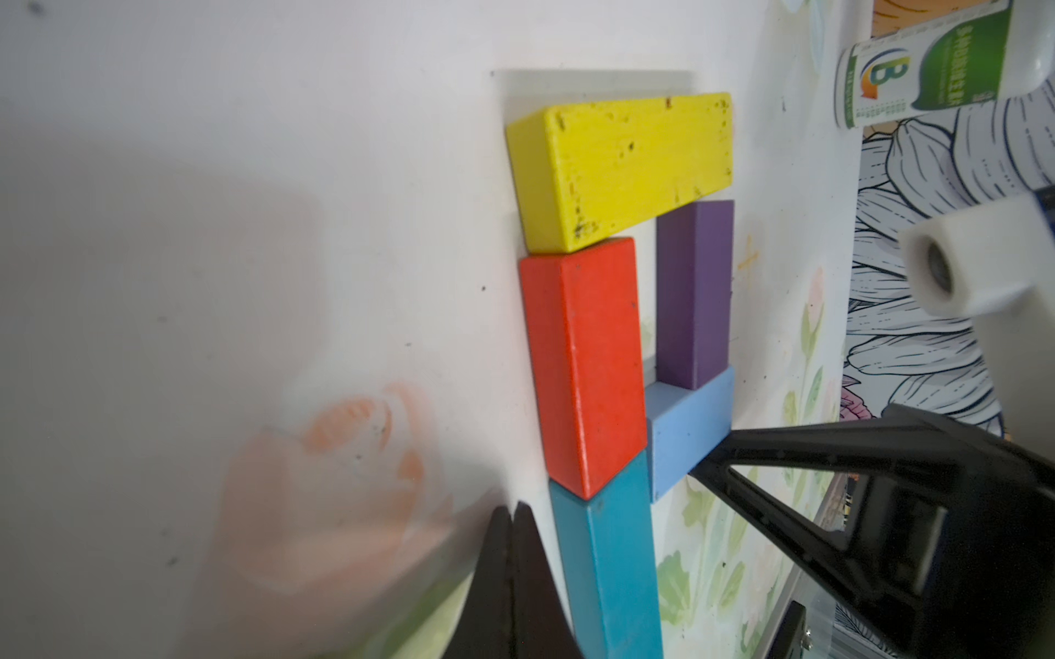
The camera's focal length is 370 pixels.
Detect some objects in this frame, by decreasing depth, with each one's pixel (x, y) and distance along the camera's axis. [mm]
light blue wooden block: [684, 425]; 132 mm
purple wooden block: [695, 240]; 118 mm
light blue wooden block: [605, 540]; 104 mm
red wooden block: [582, 313]; 85 mm
yellow wooden block: [584, 174]; 81 mm

